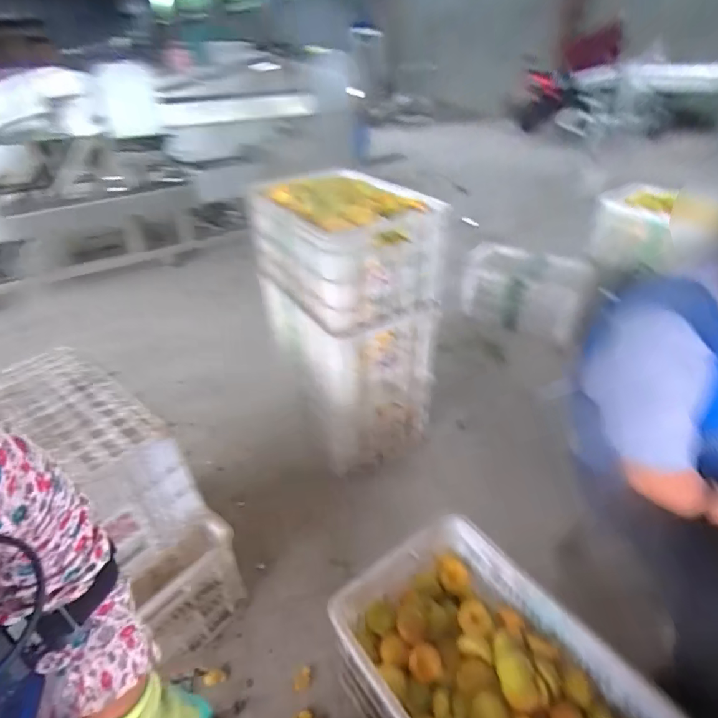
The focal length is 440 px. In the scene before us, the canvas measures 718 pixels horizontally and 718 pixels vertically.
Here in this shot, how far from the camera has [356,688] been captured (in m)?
0.90

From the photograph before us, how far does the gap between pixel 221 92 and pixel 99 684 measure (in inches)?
95.18

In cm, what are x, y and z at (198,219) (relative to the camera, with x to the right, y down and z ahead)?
(-93.9, -81.9, 260.1)

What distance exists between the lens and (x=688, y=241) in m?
1.89

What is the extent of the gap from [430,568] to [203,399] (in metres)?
1.10

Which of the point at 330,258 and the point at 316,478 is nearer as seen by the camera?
the point at 330,258

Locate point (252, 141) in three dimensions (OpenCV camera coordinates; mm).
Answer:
(-590, -1202, 2453)

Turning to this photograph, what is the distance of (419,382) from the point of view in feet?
4.37

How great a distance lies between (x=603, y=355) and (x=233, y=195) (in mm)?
2260

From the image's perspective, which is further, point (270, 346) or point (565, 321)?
point (565, 321)

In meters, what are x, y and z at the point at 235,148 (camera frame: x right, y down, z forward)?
(-0.678, -1.156, 2.436)

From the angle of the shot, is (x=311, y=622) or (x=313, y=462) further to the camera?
(x=313, y=462)

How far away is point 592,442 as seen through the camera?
1010mm

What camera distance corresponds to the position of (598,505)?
1031mm

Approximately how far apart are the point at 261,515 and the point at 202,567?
0.43m

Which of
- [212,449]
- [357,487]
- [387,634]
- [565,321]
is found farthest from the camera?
[565,321]

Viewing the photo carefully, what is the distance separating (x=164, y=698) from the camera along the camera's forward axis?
378 millimetres

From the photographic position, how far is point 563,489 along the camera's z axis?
3.524 feet

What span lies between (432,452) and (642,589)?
58.0cm

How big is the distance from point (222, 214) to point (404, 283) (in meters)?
1.80

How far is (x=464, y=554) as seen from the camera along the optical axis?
3.264 feet

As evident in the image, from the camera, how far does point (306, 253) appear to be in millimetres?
1052

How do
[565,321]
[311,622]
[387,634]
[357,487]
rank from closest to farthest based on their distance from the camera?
[387,634], [311,622], [357,487], [565,321]
